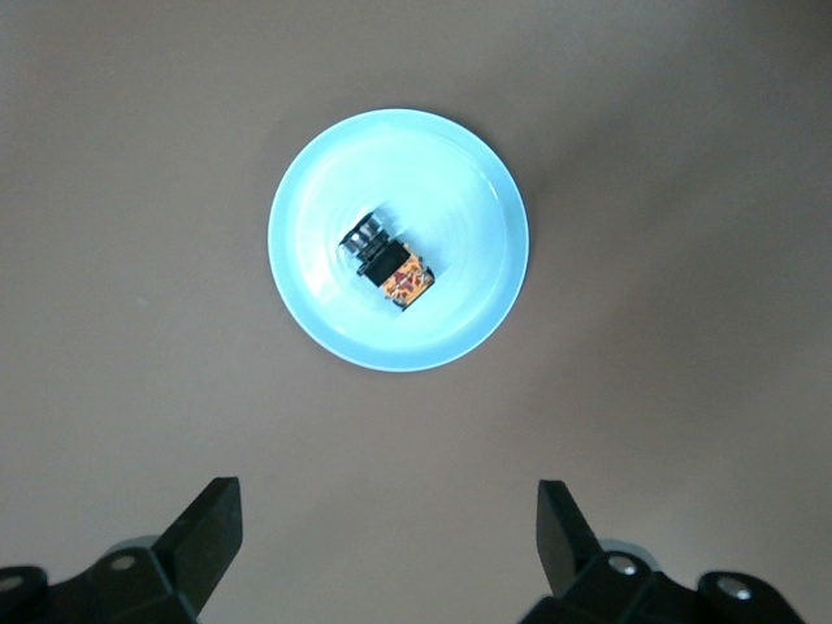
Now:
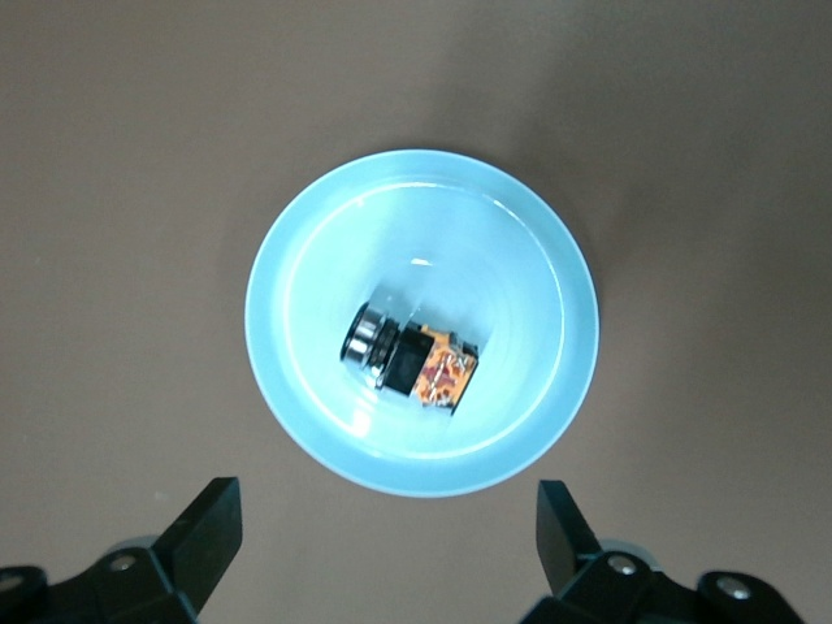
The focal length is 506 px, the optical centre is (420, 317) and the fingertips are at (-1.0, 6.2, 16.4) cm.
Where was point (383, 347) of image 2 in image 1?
[374, 248]
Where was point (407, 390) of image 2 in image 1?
[378, 283]
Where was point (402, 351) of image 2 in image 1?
[386, 255]
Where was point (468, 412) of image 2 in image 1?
[415, 316]
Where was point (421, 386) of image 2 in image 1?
[389, 284]
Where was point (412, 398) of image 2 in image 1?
[380, 290]
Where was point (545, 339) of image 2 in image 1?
[484, 282]
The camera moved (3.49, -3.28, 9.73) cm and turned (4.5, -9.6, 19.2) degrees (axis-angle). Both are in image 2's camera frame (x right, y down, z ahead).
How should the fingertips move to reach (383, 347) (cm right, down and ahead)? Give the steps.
Match in image 1: (374, 248)
Lens distortion: small
Corrected for the turn = (374, 248) rotated by (-4.5, 9.6, -19.2) degrees = (444, 292)
Disparity in x = 444 - 383 = 61 px
Pixels from centre = 444 - 420 = 24 px
Depth = (focal length · move right - pixels from centre · move ahead) / disparity = (506 · 3.49 - 24 · 9.73) / 61 = (1765.94 - 233.52) / 61 = 1532.42 / 61 = 25.1 cm
Right of the camera = (x - centre x) · depth / focal length = (383 - 420) · 25.1 / 506 = -1.8 cm
Down from the camera = (y - centre y) · depth / focal length = (347 - 317) · 25.1 / 506 = 1.5 cm
From the fingertips = (right, down, depth) - fingertips = (-1.8, 1.5, 25.1) - (-1.0, 6.2, 16.4) = (-0.8, -4.7, 8.7) cm
If I closed now, would that point be between the fingertips? no
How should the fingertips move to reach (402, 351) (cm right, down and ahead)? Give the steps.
Match in image 1: (386, 255)
Lens distortion: small
Corrected for the turn = (386, 255) rotated by (-4.5, 9.6, -19.2) degrees = (458, 295)
Disparity in x = 458 - 402 = 56 px
Pixels from centre = 458 - 420 = 38 px
Depth = (focal length · move right - pixels from centre · move ahead) / disparity = (506 · 3.49 - 38 · 9.73) / 56 = (1765.94 - 369.74) / 56 = 1396.2 / 56 = 24.9 cm
Right of the camera = (x - centre x) · depth / focal length = (402 - 420) · 24.9 / 506 = -0.9 cm
Down from the camera = (y - centre y) · depth / focal length = (351 - 317) · 24.9 / 506 = 1.7 cm
From the fingertips = (right, down, depth) - fingertips = (-0.9, 1.7, 24.9) - (-1.0, 6.2, 16.4) = (0.1, -4.5, 8.5) cm
If I closed now, would that point be between the fingertips? no
